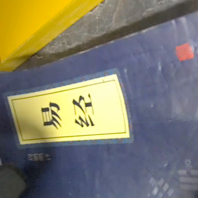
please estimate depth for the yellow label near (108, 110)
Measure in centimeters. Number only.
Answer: 12.8
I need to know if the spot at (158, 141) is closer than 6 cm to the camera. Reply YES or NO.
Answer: NO
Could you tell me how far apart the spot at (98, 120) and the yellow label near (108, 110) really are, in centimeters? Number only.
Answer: 0.9
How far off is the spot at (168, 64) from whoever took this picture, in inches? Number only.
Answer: 3.9
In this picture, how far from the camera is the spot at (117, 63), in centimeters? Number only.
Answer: 12.0
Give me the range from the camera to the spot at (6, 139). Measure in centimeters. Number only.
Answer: 19.6
